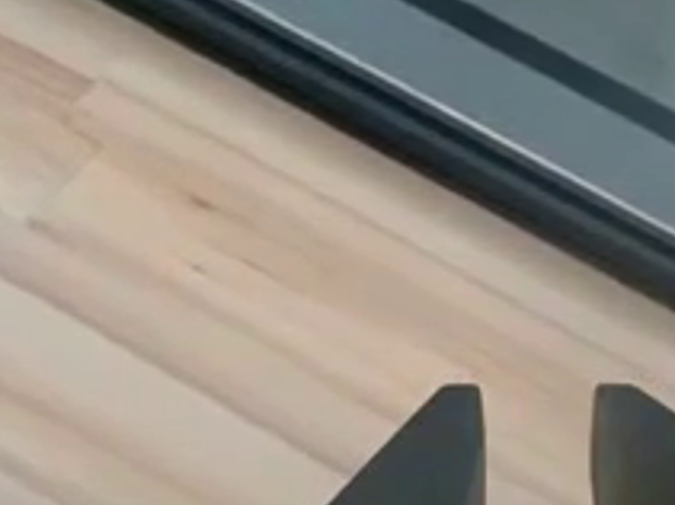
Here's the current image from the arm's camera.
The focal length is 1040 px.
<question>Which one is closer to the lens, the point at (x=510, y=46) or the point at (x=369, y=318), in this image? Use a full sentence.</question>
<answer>Between the point at (x=510, y=46) and the point at (x=369, y=318), the one closer to the camera is the point at (x=369, y=318).</answer>
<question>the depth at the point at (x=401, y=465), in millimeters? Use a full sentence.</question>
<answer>The camera's distance to the point at (x=401, y=465) comes out to 83 mm.</answer>
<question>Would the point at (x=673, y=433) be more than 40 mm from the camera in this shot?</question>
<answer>Yes.</answer>
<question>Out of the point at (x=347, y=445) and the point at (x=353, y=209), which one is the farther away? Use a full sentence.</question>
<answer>Of the point at (x=347, y=445) and the point at (x=353, y=209), the more remote from the camera is the point at (x=353, y=209).</answer>
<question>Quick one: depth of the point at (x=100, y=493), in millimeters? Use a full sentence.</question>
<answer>Along the camera's viewing axis, the point at (x=100, y=493) is 338 mm out.</answer>
